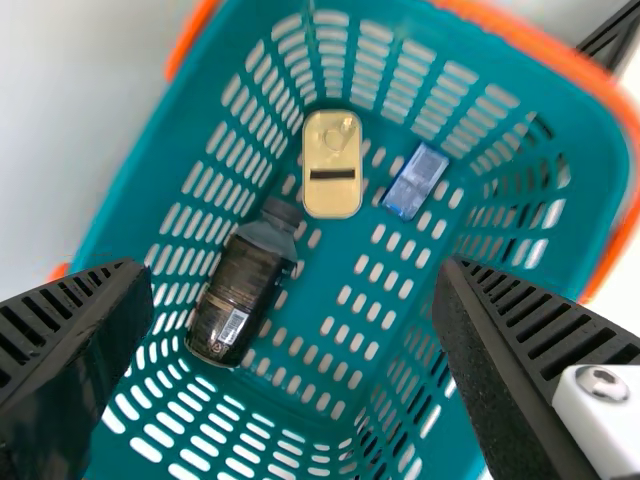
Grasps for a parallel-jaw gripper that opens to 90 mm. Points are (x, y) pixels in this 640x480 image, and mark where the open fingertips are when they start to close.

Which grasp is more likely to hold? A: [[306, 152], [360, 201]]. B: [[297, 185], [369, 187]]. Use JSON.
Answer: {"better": "B", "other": "too_narrow"}

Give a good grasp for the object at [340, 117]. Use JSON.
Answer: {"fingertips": [[297, 178], [370, 175]]}

